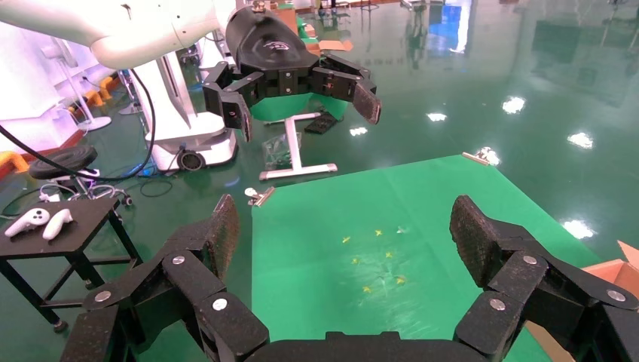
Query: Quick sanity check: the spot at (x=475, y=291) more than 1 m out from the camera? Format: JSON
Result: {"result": false}
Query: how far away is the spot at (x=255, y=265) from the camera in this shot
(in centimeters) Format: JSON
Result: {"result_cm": 58.4}
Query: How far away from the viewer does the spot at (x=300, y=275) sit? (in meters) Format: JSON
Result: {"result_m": 0.562}
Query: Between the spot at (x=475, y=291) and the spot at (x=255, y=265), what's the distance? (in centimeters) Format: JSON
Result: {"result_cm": 37.1}
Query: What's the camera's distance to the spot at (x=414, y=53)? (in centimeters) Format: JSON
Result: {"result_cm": 175.4}
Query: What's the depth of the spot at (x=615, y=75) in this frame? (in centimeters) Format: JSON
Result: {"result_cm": 130.4}
